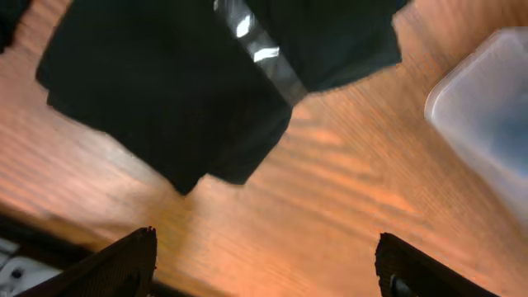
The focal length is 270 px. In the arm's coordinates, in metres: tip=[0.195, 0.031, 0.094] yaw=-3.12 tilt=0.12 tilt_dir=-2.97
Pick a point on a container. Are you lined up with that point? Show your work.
Container: at (477, 100)
Spot straight below the gripper: (247, 133)
Error right in the picture: about 0.170 m
Error up in the picture: about 0.021 m
Picture right, in the arm's axes = (cos(yaw), sin(yaw)) = (cos(-3.12), sin(-3.12)) = (-1.000, -0.022)
Picture up, in the arm's axes = (-sin(yaw), cos(yaw)) = (0.022, -1.000)
Move = error right * picture right + error up * picture up = 0.170 * (-1.000, -0.022) + 0.021 * (0.022, -1.000) = (-0.170, -0.025) m
Goal = tip + move = (0.195, 0.031) + (-0.170, -0.025) = (0.025, 0.006) m
Distance to move = sqrt((-0.170)^2 + (-0.025)^2) = 0.172 m
Lined up (within 0.02 m)? 0.172 >= 0.02, so no
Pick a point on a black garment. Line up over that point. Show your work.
Black garment: at (149, 73)
Spot straight below the gripper: (247, 133)
Error right in the picture: about -0.059 m
Error up in the picture: about 0.042 m
Picture right, in the arm's axes = (cos(yaw), sin(yaw)) = (cos(-3.12), sin(-3.12)) = (-1.000, -0.022)
Picture up, in the arm's axes = (-sin(yaw), cos(yaw)) = (0.022, -1.000)
Move = error right * picture right + error up * picture up = -0.059 * (-1.000, -0.022) + 0.042 * (0.022, -1.000) = (0.060, -0.041) m
Goal = tip + move = (0.195, 0.031) + (0.060, -0.041) = (0.255, -0.010) m
Distance to move = sqrt(0.060^2 + (-0.041)^2) = 0.073 m
Lined up before the move (within 0.02 m)? 0.073 >= 0.02, so no
